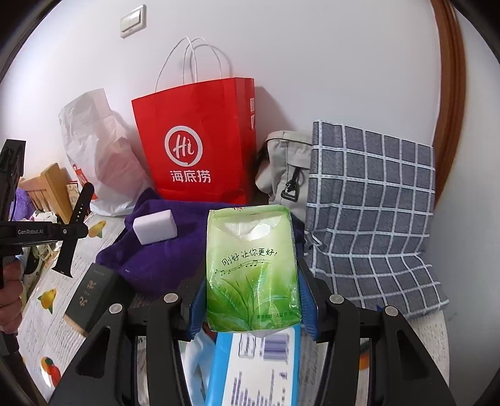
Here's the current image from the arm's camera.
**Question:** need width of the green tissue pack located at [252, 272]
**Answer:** 51 mm

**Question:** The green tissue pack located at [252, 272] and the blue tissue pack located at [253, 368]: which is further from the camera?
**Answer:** the blue tissue pack

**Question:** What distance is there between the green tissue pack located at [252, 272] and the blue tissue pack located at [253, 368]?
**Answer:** 125 mm

